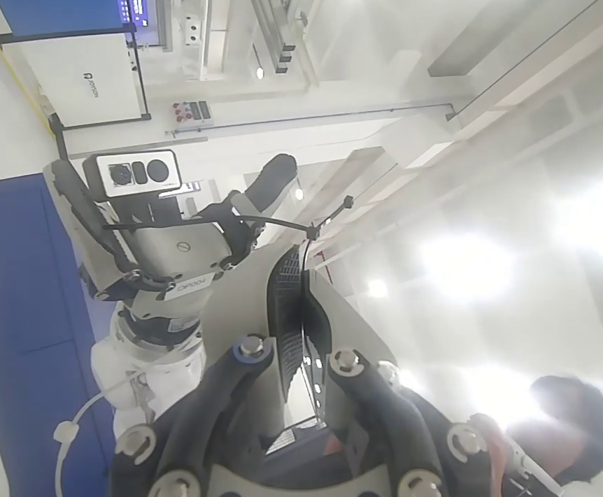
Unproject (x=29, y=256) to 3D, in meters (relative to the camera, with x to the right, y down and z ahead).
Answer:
(-0.463, 0.012, 0.558)

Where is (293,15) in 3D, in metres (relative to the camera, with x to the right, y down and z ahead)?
(-0.117, -3.353, 5.002)

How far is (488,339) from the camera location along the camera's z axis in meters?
6.45

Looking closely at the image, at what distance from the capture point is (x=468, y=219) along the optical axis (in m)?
6.81

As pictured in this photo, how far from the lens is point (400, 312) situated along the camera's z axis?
806.6cm

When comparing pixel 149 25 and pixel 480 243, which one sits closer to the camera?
pixel 149 25

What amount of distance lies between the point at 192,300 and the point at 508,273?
7.23 m

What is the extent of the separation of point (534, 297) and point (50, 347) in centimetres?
710.4

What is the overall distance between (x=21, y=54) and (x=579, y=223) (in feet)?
25.41

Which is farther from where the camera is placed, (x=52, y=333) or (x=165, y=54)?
(x=165, y=54)

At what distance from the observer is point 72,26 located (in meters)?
3.00

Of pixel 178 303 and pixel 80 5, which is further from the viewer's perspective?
pixel 80 5

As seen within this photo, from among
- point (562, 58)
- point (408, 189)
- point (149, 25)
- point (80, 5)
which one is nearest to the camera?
point (80, 5)

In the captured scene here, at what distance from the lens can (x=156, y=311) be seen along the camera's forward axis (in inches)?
8.51

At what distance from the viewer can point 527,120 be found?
6006mm

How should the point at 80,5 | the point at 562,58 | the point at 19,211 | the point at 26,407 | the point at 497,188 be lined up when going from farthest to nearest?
the point at 497,188
the point at 562,58
the point at 80,5
the point at 19,211
the point at 26,407

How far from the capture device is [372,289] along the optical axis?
29.095 ft

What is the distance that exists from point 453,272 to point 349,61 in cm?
460.4

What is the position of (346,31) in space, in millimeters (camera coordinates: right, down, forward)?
(751, -3623, 5769)

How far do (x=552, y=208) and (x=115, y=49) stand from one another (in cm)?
675.5

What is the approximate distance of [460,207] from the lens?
6.92 metres

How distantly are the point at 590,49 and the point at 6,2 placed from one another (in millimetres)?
6771

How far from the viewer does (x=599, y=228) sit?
5147 millimetres
